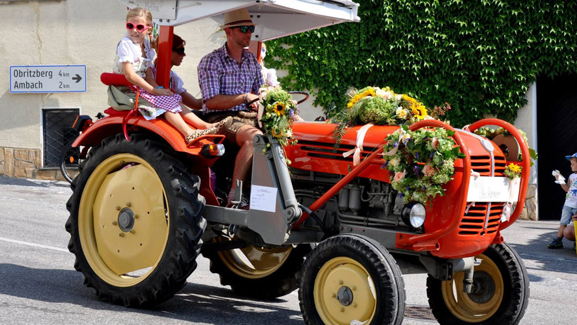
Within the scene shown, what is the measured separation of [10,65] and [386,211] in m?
21.5

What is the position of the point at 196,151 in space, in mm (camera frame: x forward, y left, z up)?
(11606, 667, 80)

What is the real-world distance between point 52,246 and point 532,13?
507 inches

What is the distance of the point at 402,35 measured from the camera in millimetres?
28766

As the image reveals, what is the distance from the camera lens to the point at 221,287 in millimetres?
14753

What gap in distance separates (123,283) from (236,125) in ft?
5.04

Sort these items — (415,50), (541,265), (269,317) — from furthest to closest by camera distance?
(415,50)
(541,265)
(269,317)

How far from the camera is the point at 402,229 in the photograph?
35.0 ft

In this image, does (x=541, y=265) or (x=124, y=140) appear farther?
(x=541, y=265)

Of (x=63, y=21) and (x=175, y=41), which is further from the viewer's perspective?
(x=63, y=21)

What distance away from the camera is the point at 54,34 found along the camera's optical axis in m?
30.9

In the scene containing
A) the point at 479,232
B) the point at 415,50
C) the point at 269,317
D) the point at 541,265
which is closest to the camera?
the point at 479,232

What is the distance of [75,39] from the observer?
30842 millimetres

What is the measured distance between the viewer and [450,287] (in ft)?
38.0

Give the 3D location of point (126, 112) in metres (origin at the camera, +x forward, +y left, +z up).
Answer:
(12.59, 1.27, 0.40)

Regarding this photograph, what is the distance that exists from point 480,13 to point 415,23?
124 centimetres

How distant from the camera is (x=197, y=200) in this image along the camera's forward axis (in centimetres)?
1158

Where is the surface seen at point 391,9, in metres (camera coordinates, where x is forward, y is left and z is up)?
(28.73, -1.85, 2.75)

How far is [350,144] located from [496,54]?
57.3 ft

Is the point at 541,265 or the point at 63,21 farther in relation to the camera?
the point at 63,21

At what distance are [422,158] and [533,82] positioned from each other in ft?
61.2

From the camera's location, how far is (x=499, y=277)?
435 inches

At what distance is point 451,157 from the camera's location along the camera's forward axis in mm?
9716
